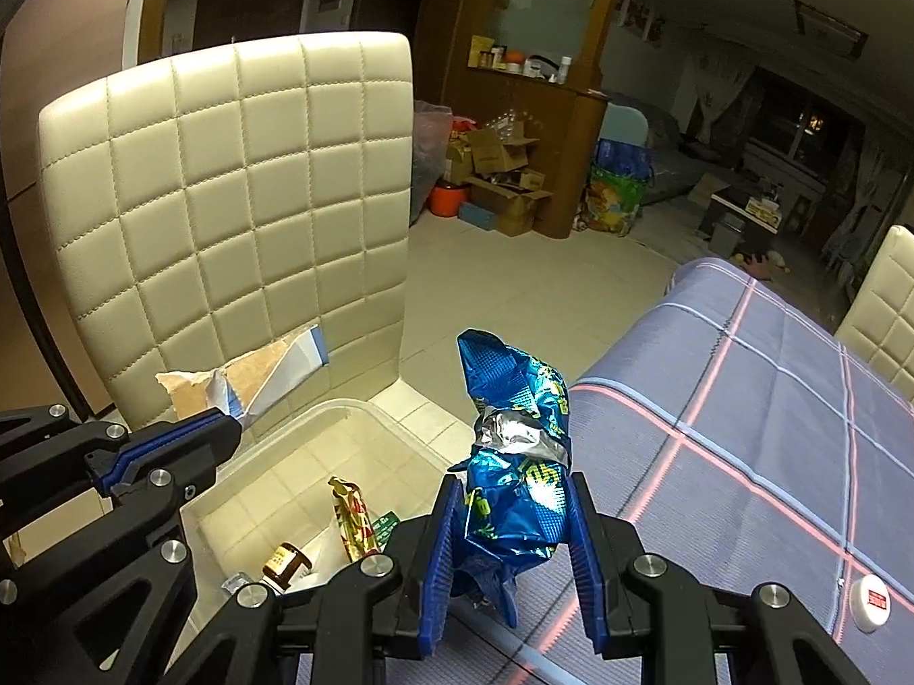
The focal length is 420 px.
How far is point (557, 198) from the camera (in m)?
2.107
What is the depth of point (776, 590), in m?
0.064
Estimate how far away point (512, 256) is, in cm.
200.2
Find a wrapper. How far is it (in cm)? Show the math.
Position in the image: (515, 467)
Endpoints: (466, 477), (564, 480)
Apparent size = sqrt((564 - 466)^2 + (480 - 477)^2) = 98 px
Physical size: about 2.7 cm
Depth = focal length * physical size / apparent size = 420 * 2.7 / 98 = 11.6 cm
